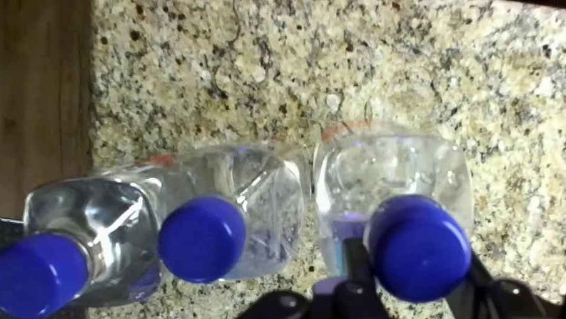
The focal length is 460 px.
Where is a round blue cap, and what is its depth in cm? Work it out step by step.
Pixel: (201, 234)
Endpoints: (159, 239), (245, 239)
Size in pixels = 245 - 159 = 86 px
Physical size ≈ 3.0 cm
Depth = focal length * physical size / size in pixels = 460 * 3.0 / 86 = 16.0 cm
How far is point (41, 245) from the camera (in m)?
0.17
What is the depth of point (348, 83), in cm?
32.4
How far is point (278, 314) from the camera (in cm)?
11.3
